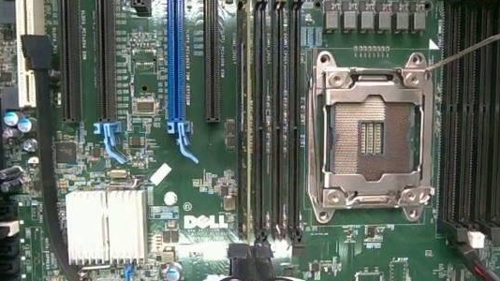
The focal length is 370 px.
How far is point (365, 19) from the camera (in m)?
0.214
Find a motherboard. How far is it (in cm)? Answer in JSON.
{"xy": [247, 90], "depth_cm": 21.8}
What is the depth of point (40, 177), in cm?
20.9
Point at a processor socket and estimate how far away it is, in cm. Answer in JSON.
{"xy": [368, 113], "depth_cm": 22.0}
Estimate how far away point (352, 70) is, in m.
0.218
